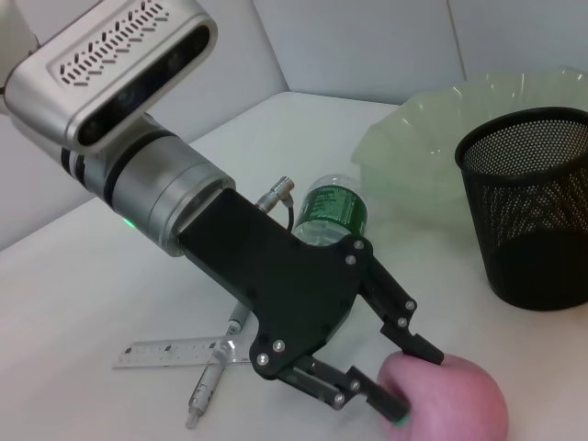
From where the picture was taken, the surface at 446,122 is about 22.3 inches away.
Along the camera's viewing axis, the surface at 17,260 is 30.0 inches out.
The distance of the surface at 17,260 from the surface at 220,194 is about 22.8 inches.
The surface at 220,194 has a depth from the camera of 11.7 inches.
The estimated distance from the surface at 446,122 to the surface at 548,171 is 10.8 inches.
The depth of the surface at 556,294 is 13.7 inches.
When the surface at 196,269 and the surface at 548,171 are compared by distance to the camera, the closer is the surface at 548,171.
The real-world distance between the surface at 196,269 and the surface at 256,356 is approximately 12.3 inches.
